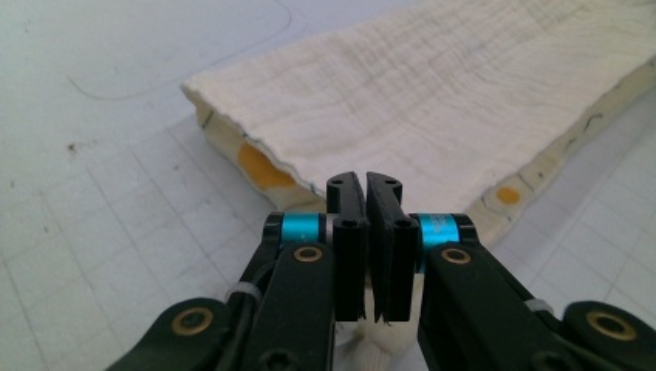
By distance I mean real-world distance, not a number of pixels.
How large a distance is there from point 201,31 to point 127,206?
0.125m

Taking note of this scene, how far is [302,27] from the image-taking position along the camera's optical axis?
21.9 cm

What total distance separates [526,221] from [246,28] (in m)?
0.194

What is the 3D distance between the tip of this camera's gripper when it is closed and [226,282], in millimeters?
57

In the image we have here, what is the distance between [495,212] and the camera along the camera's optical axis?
5.73 inches

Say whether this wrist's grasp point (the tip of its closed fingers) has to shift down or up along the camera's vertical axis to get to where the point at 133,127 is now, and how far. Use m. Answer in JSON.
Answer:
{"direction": "up", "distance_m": 0.036}

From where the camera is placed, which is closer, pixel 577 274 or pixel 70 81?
pixel 577 274

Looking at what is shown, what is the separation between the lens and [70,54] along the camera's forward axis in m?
0.188

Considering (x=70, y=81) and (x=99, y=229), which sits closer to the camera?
(x=99, y=229)

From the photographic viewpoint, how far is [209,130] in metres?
0.159

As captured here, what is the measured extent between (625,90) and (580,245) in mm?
123

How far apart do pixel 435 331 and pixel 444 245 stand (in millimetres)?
18

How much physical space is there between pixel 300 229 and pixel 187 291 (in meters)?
0.067

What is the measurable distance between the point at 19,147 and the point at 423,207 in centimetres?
18.3

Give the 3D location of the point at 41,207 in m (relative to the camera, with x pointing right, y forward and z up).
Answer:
(-0.118, 0.136, -0.009)

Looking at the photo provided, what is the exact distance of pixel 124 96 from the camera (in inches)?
6.84

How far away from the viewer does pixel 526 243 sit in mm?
145

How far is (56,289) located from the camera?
12.0cm

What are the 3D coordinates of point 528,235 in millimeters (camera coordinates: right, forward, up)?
(88, 147, -22)

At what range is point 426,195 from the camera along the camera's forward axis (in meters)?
0.147

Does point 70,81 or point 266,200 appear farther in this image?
point 70,81

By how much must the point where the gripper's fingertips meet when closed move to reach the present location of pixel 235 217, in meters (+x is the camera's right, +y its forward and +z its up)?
(-0.048, 0.027, -0.006)

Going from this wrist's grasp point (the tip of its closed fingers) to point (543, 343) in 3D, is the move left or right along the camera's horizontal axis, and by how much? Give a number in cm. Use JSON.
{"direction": "right", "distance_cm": 2.2}

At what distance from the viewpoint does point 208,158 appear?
156 millimetres

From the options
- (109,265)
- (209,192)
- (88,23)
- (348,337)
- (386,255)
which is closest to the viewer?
(386,255)

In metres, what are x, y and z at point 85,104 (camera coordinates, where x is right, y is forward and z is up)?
(-0.123, 0.169, 0.041)

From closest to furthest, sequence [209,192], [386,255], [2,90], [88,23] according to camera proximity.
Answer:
[386,255]
[209,192]
[2,90]
[88,23]
